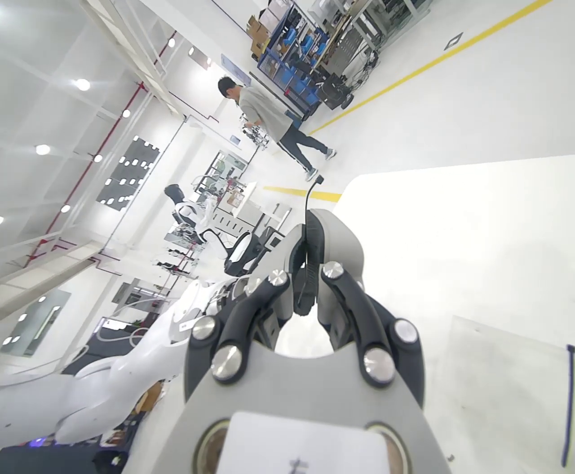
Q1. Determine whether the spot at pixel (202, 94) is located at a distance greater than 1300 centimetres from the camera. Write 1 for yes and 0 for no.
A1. 0

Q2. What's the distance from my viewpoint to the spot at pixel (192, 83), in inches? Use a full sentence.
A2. Seen from the camera, the spot at pixel (192, 83) lies at a depth of 227.7 inches.

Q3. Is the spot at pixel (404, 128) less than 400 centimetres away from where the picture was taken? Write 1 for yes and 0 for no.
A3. 1

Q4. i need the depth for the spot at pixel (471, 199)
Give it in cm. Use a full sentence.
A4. Looking through the camera, the spot at pixel (471, 199) is about 32.8 centimetres away.

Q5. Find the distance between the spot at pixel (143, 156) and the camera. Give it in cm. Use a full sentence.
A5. Along the camera's viewing axis, the spot at pixel (143, 156) is 574.6 centimetres out.

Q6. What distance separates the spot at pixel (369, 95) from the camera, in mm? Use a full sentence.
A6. Seen from the camera, the spot at pixel (369, 95) lies at a depth of 2774 millimetres.

